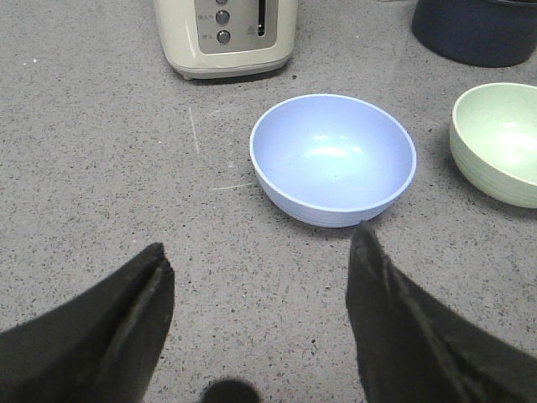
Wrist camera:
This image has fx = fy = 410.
If the toaster slid straight toward the gripper, which way would it move across this image, right or left?
Answer: Right
Turn this photo upside down. Is the toaster then to the left or right of the gripper?
Answer: Right
